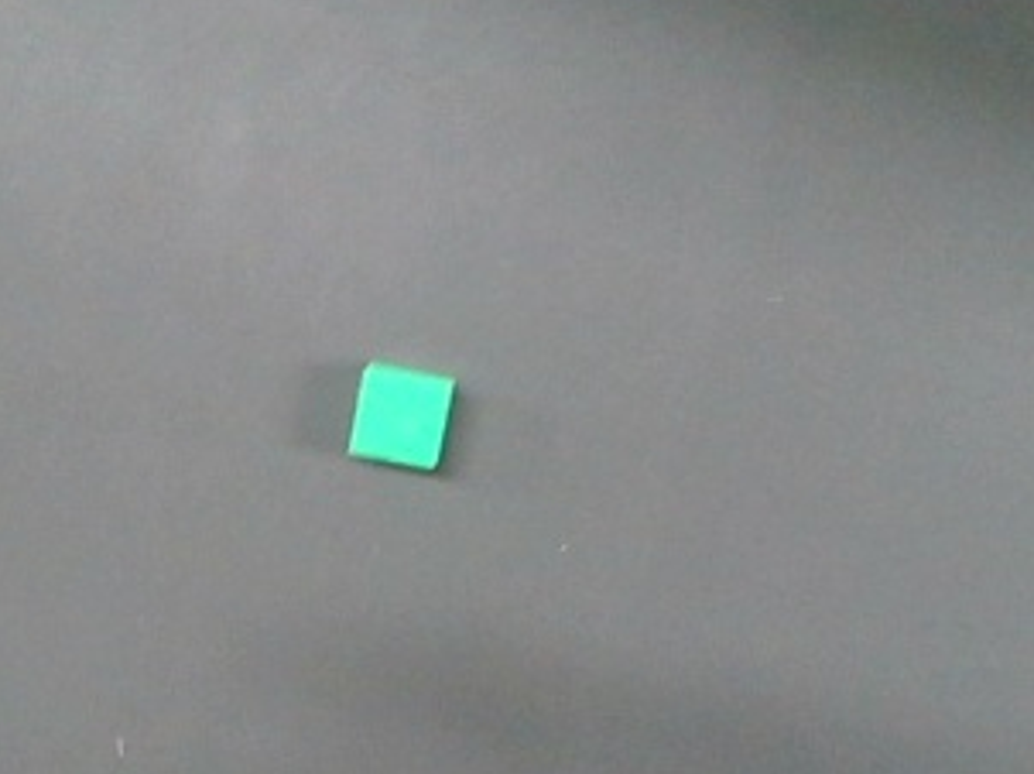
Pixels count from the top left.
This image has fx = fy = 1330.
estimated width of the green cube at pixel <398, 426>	3.5 centimetres
